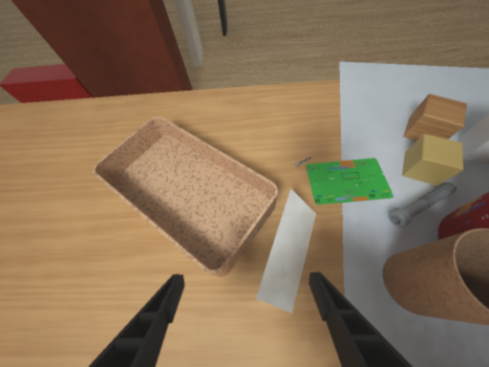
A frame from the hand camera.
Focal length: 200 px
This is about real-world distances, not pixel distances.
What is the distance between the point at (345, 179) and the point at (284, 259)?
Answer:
about 4.9 in
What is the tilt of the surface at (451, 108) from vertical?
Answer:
about 90°
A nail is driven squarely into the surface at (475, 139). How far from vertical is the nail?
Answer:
about 90°
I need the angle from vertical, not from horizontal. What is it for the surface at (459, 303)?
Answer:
about 0°
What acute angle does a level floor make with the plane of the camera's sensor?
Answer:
about 29°
